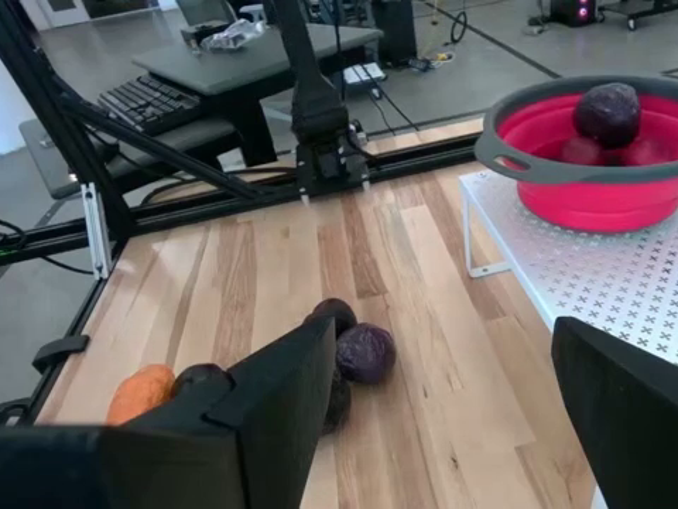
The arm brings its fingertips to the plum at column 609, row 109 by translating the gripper 17.5 centimetres right, 3.4 centimetres up and 33.2 centimetres forward.
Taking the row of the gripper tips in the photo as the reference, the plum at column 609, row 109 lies above it.
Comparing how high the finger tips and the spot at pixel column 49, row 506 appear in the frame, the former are higher.
